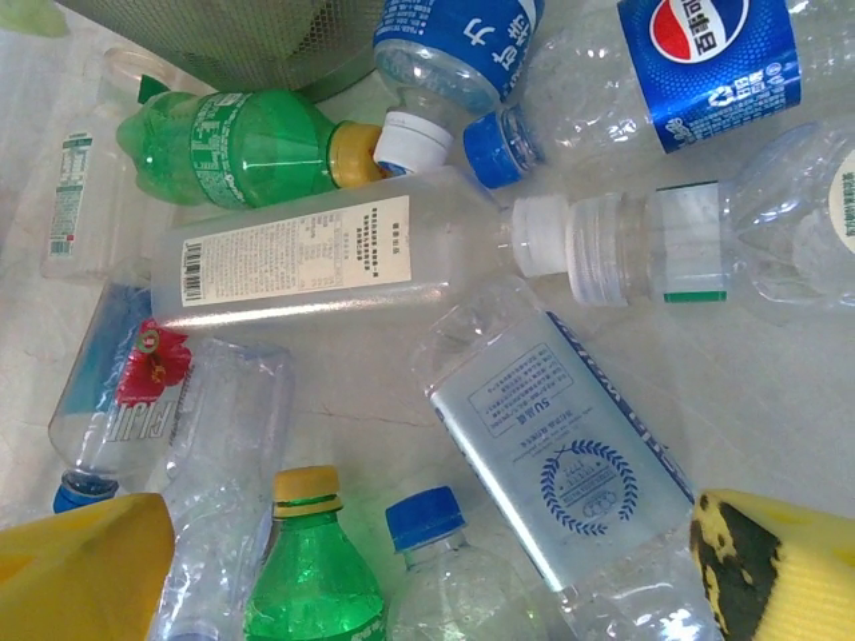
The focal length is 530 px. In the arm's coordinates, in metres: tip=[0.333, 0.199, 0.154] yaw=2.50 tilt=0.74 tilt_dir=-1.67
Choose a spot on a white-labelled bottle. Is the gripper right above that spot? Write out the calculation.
White-labelled bottle: at (102, 221)
Spot straight below the gripper: (542, 466)
Error right in the image ≈ -0.247 m
Error up in the image ≈ 0.126 m
Image right, in the arm's axes = (cos(yaw), sin(yaw)) = (cos(2.50), sin(2.50)) = (-0.801, 0.598)
Image up, in the arm's axes = (-sin(yaw), cos(yaw)) = (-0.598, -0.801)
Move = error right × image right + error up × image up = -0.247 × (-0.801, 0.598) + 0.126 × (-0.598, -0.801) = (0.122, -0.249) m
Goal = tip + move = (0.333, 0.199) + (0.122, -0.249) = (0.455, -0.050) m
Distance to move = √(0.122² + (-0.249)²) = 0.277 m
Lined up (within 0.02 m)? 0.277 ≥ 0.02, so no
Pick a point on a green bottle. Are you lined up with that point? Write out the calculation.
Green bottle: at (227, 150)
Spot straight below the gripper: (542, 466)
Error right in the image ≈ -0.141 m
Error up in the image ≈ 0.140 m
Image right, in the arm's axes = (cos(yaw), sin(yaw)) = (cos(2.50), sin(2.50)) = (-0.801, 0.598)
Image up, in the arm's axes = (-sin(yaw), cos(yaw)) = (-0.598, -0.801)
Move = error right × image right + error up × image up = -0.141 × (-0.801, 0.598) + 0.140 × (-0.598, -0.801) = (0.029, -0.196) m
Goal = tip + move = (0.333, 0.199) + (0.029, -0.196) = (0.362, 0.003) m
Distance to move = √(0.029² + (-0.196)²) = 0.198 m
Lined up (within 0.02 m)? 0.198 ≥ 0.02, so no
